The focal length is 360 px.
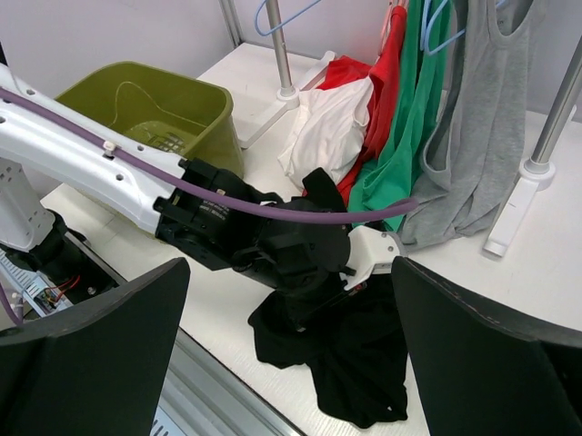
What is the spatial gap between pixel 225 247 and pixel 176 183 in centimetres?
6.8

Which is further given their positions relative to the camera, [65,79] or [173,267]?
[65,79]

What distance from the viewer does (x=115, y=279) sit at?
60.2 centimetres

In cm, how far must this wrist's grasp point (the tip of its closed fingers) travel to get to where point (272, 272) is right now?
19.7

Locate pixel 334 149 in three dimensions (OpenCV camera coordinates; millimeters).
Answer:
(72, -126, 609)

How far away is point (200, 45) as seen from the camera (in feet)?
3.324

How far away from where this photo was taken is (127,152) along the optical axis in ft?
0.962

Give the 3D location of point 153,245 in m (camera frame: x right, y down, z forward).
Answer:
(-0.254, 0.042, 0.646)

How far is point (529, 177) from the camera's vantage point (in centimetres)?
56.6

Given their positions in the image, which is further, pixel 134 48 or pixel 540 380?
pixel 134 48

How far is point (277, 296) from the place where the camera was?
510 millimetres

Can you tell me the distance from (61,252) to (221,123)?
333 mm

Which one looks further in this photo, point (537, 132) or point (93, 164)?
point (537, 132)

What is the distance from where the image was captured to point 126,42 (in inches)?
33.33

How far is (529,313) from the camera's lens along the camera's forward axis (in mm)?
471

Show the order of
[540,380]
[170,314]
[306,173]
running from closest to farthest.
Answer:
[540,380]
[170,314]
[306,173]

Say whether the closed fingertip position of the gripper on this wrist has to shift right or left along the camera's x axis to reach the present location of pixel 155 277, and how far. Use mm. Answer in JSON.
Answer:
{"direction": "left", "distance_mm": 44}

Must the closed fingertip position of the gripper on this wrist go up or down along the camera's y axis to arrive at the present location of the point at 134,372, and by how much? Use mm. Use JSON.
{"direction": "down", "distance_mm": 25}

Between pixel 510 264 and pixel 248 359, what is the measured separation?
1.320 ft

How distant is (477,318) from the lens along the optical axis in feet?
0.272

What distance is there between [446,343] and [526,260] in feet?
1.685

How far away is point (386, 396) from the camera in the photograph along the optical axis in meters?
0.423

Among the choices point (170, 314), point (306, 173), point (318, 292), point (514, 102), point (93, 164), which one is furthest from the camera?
point (306, 173)

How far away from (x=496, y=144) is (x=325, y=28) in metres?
0.552

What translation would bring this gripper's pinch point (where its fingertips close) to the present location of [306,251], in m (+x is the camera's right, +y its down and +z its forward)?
(0.013, 0.006, 0.149)

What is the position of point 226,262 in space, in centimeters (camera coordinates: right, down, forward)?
(-5.9, 3.7, 32.2)

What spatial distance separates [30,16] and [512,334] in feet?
3.049
